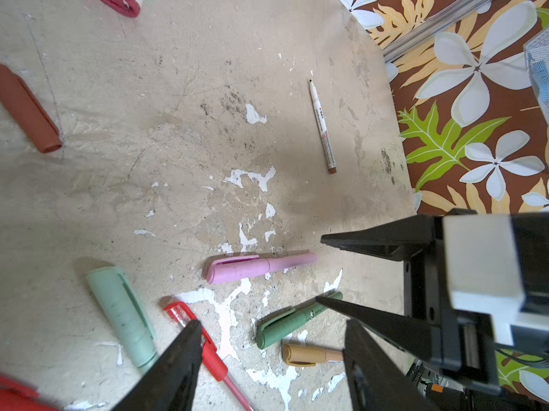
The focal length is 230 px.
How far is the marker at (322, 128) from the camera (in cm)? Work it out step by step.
True span ~ 13.2 cm
Edge pixels: (311, 79), (333, 173)
Span in the image = sqrt((333 - 311)**2 + (173 - 79)**2) = 97 px
Depth = focal length * true span / span in the image = 230 * 13.2 / 97 = 31.3 cm
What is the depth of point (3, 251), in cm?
11.0
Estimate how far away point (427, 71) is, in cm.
66.6
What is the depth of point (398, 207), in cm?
52.1
